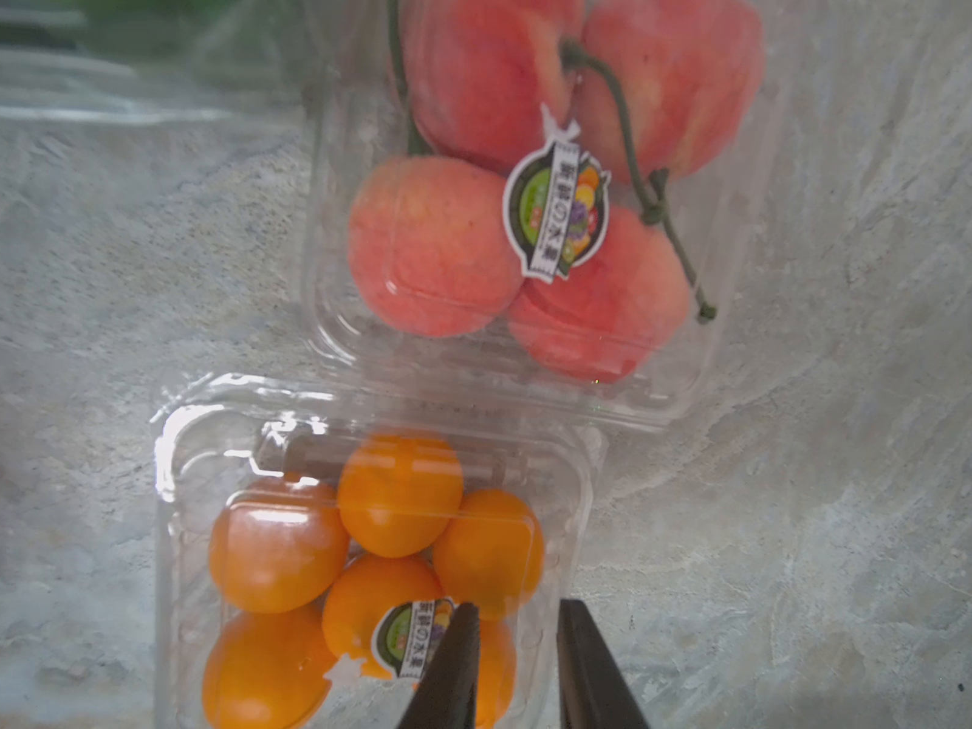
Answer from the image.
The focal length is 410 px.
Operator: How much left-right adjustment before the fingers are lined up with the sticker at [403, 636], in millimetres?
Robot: Just about 33 mm left.
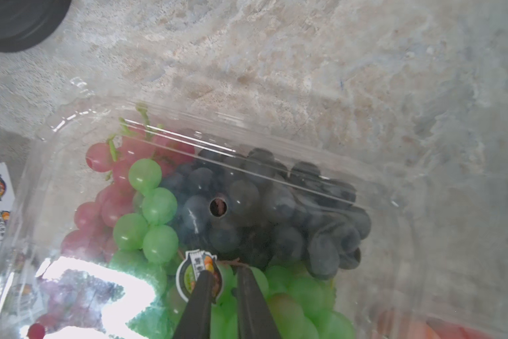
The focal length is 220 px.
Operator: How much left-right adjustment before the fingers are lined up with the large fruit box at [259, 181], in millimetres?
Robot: Just about 19 mm right.
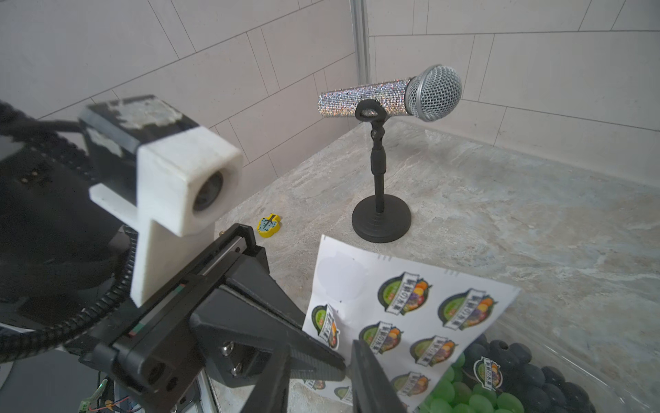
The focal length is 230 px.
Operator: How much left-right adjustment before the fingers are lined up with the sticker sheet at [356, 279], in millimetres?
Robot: Just about 15 mm right.
